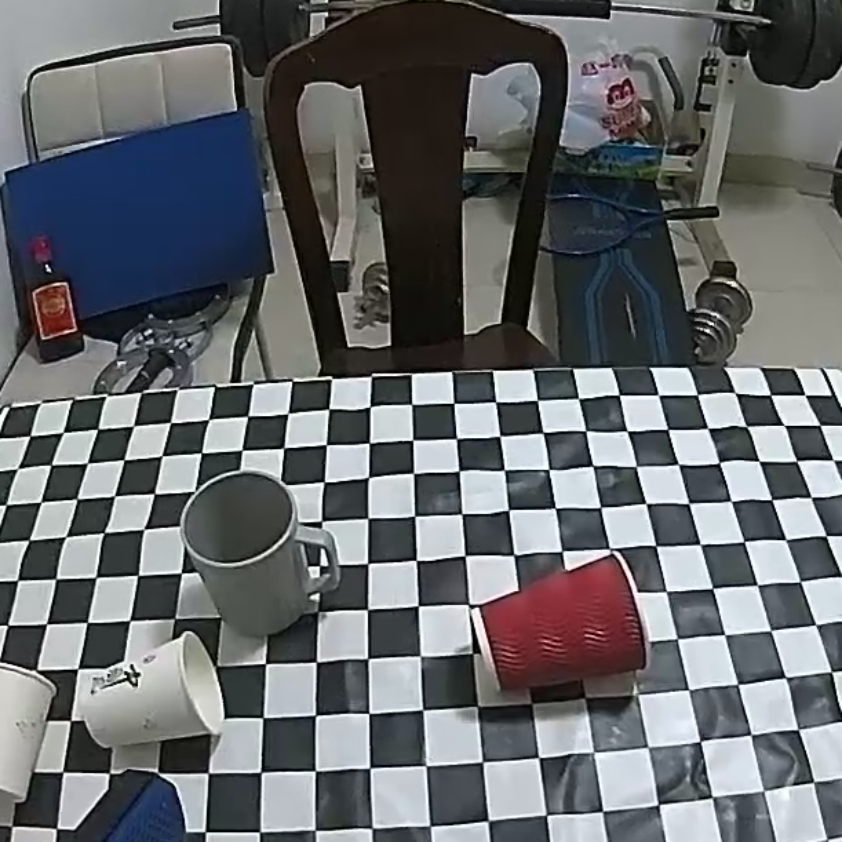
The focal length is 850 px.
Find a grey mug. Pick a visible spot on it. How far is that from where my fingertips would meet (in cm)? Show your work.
Where the fingertips would meet: pixel (548, 768), depth ≈ 12.9 cm
Grey mug: pixel (266, 565), depth ≈ 53.3 cm
Forward = object depth − fingertip depth = 53.3 − 12.9 = 40.4 cm
Right of the fingertips ≈ -18.0 cm
Down from the fingertips ≈ -1.6 cm
Total distance = √(forward² + right² + down²) = √(40.4² + (-18.0)² + (-1.6)²) = 44.3 cm
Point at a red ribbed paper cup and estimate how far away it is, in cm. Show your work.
Pixel: (564, 629)
Edge pixels: (476, 636), (638, 612)
Size in the image = √((638 − 476)² + (636 − 612)²) = 164 px
Actual size ≈ 10.5 cm
Depth = focal length × actual size / size in the image = 850 × 10.5 / 164 = 54.4 cm
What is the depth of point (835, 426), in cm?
77.0
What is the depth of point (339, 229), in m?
2.072
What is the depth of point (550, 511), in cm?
68.2
